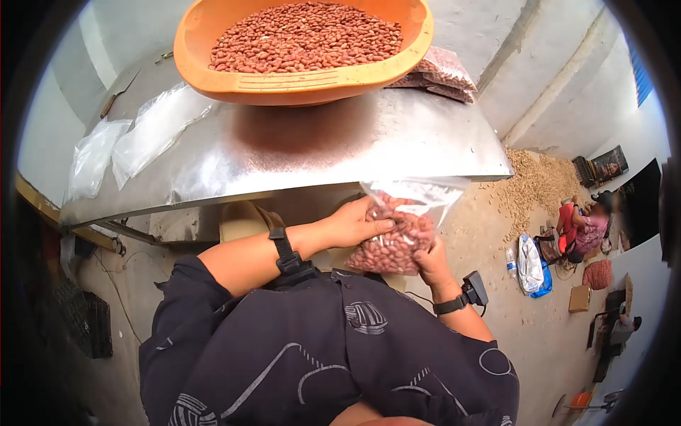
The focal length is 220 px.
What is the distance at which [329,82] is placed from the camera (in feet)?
0.744

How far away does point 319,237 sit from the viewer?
306 mm

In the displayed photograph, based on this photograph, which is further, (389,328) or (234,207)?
(234,207)

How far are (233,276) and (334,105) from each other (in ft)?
1.247

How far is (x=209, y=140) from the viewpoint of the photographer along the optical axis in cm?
36.2

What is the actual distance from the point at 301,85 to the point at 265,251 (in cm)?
21.9

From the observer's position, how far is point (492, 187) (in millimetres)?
1499

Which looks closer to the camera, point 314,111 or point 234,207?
point 314,111

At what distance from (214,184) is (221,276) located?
180mm

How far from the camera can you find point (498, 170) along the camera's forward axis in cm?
44.5

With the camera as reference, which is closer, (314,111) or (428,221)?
(428,221)

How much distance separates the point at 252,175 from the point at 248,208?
19.4cm

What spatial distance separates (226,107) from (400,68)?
1.212 ft

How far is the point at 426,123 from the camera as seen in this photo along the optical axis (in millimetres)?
447

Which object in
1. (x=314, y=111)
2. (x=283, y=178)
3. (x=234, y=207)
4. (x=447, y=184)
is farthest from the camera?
(x=234, y=207)

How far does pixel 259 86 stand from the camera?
0.215m

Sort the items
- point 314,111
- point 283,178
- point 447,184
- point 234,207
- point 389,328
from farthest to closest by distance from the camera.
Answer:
point 234,207, point 314,111, point 283,178, point 447,184, point 389,328

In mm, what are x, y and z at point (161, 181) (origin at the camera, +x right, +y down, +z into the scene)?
(-365, -62, 315)

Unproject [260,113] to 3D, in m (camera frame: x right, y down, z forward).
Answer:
(-0.178, -0.207, 0.397)

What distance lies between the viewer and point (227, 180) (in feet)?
1.116

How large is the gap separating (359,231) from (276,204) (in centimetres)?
78.3

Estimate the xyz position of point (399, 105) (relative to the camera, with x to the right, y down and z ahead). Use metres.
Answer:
(0.127, -0.251, 0.455)

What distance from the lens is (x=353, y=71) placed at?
0.234 m
